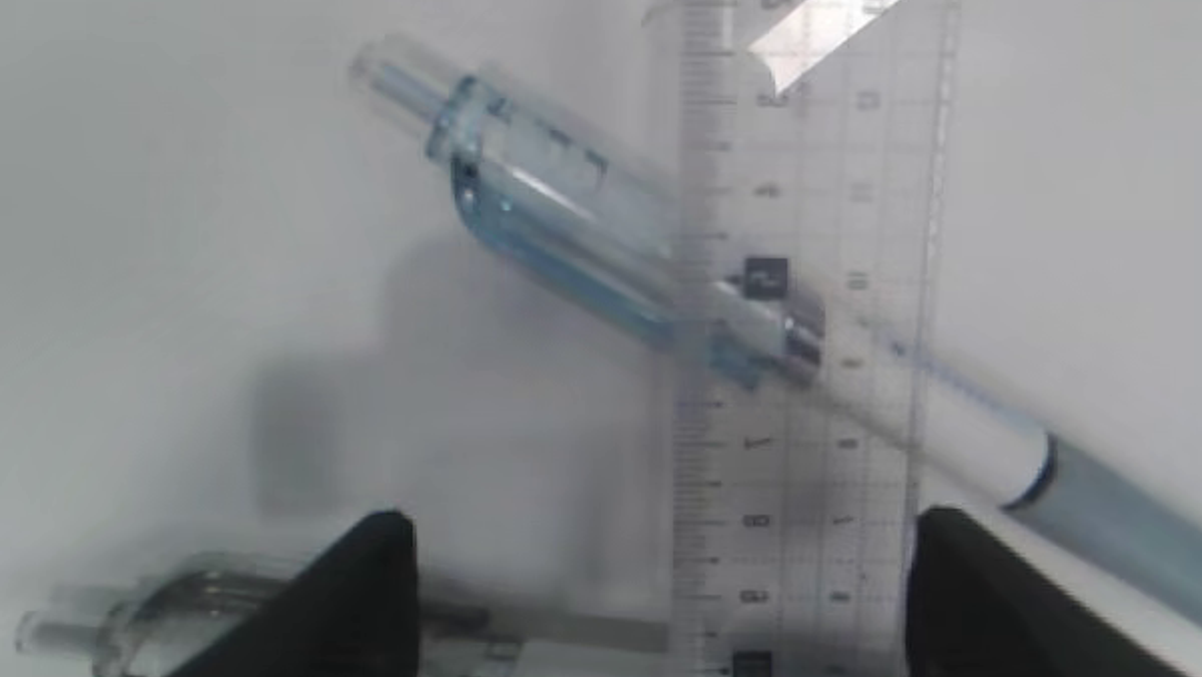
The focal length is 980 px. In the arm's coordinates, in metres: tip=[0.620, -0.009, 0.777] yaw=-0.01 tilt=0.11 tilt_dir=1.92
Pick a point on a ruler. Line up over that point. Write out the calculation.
Ruler: pixel (822, 235)
Spot straight below the gripper: (662, 538)
Offset right in the image ~ 0.017 m
Offset up in the image ~ 0.043 m
Image right, in the arm's axes = (cos(yaw), sin(yaw)) = (cos(-0.01), sin(-0.01)) = (1.000, -0.010)
Image up, in the arm's axes = (-sin(yaw), cos(yaw)) = (0.010, 1.000)
Move = offset right * image right + offset up * image up = 0.017 * (1.000, -0.010) + 0.043 * (0.010, 1.000) = (0.017, 0.043) m
New position = tip + move = (0.620, -0.009) + (0.017, 0.043) = (0.637, 0.034) m
Distance to move = sqrt(0.017**2 + 0.043**2) = 0.046 m
Lined up already (within 0.02 m)? 0.046 >= 0.02, so no
